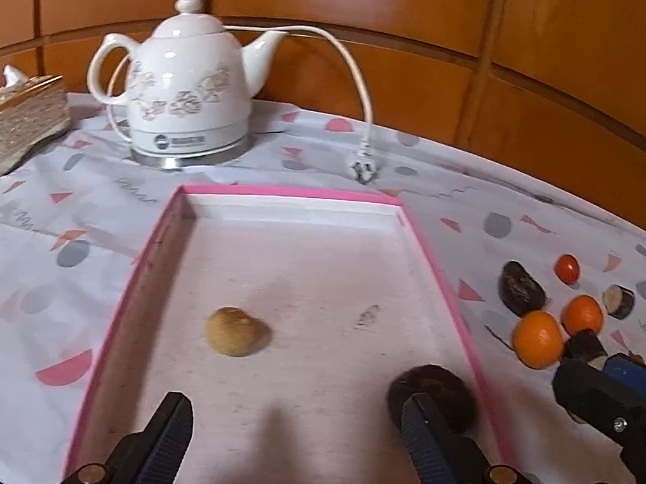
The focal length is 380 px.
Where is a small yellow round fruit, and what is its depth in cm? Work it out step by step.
Location: (232, 332)
Edge pixels: (220, 353), (245, 312)
Apparent span = √((245 - 220)² + (353 - 312)²) = 48 px
True span ≈ 2.6 cm
Distance = focal length × true span / apparent span = 380 × 2.6 / 48 = 20.6 cm
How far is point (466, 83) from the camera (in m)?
0.41
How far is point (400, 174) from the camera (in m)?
0.43
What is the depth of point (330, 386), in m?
0.20
